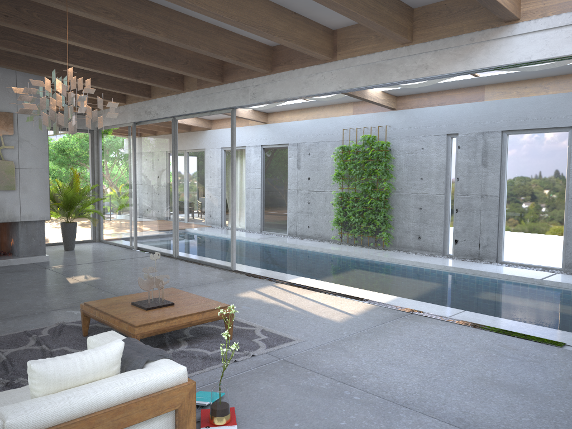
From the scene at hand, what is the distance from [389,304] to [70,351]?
370 cm

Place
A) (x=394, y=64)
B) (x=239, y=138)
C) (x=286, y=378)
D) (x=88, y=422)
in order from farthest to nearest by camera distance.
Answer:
(x=239, y=138), (x=394, y=64), (x=286, y=378), (x=88, y=422)

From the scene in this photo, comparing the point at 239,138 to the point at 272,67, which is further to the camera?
the point at 239,138

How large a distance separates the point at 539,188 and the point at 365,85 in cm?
458

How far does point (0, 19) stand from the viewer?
5.84 meters

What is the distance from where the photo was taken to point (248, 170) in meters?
14.4

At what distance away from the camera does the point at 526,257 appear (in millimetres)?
9038

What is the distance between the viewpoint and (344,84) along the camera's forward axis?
20.9 feet

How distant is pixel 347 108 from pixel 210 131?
4.33m

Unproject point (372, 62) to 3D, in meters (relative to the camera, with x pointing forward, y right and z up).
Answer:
(6.05, 1.06, 1.85)

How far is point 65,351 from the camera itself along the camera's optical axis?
4.48 metres

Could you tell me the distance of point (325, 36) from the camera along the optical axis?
6340 millimetres

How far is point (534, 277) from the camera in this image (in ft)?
26.4

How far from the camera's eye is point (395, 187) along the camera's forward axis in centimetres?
1089

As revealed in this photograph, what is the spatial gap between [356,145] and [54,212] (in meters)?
6.96

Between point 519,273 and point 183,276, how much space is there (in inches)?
219

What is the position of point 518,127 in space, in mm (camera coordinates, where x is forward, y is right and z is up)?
(8970, 4203, 1583)

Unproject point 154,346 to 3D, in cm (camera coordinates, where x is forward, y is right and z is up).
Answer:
(460, -122, -123)

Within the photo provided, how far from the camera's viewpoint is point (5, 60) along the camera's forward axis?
7.99 meters

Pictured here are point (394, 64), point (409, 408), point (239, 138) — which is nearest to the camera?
point (409, 408)

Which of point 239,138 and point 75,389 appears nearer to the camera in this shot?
point 75,389

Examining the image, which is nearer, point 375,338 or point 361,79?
point 375,338

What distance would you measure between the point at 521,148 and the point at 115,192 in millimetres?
8524
